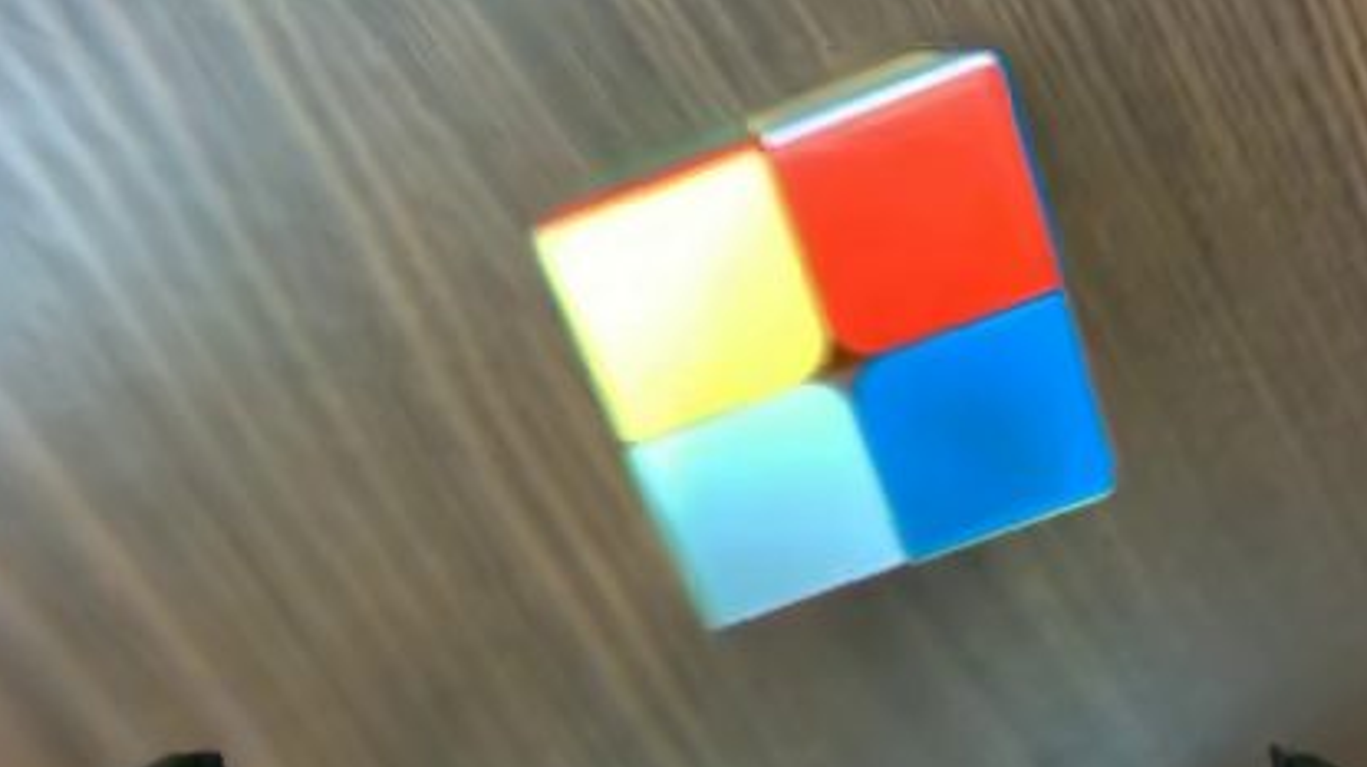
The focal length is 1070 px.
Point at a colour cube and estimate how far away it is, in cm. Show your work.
Position in the image: (808, 281)
Endpoints: (609, 416), (1056, 258)
Size in the image = √((1056 - 609)² + (416 - 258)²) = 474 px
Real size ≈ 5.0 cm
Distance = focal length · real size / size in the image = 1070 · 5.0 / 474 = 11.3 cm
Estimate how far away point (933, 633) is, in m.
0.181
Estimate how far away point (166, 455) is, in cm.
16.7
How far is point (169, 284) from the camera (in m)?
0.159
